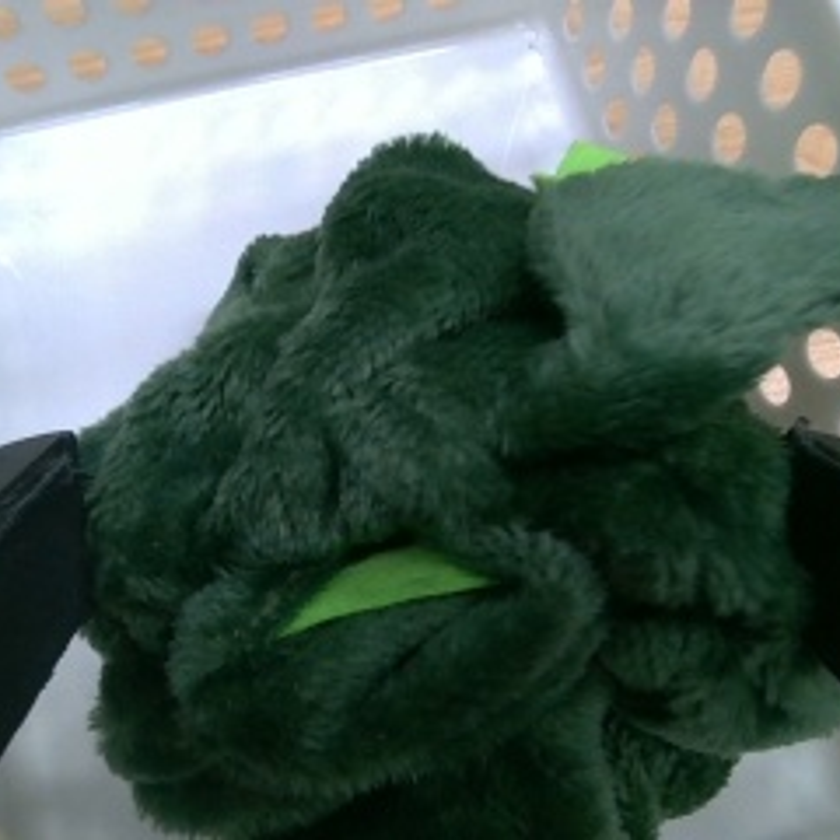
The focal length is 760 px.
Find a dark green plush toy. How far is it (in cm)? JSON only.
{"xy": [481, 509], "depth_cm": 8.1}
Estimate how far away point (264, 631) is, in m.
0.082
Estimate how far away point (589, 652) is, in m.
0.083
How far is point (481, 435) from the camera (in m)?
0.080
